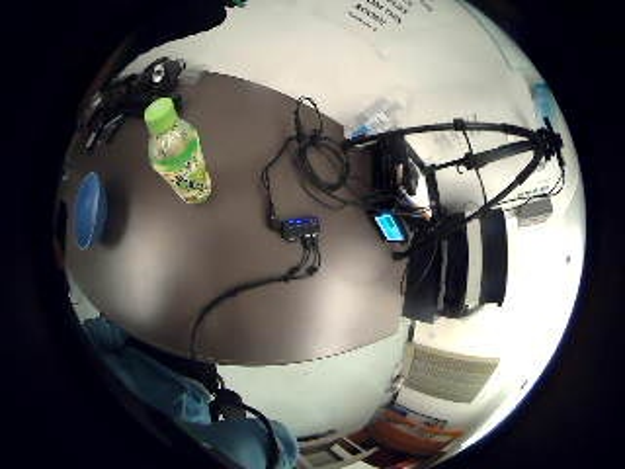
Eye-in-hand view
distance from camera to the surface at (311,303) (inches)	13
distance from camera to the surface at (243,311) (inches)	10
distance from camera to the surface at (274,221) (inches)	12
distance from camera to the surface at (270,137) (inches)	13
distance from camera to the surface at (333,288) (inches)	14
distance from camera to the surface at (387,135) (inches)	14
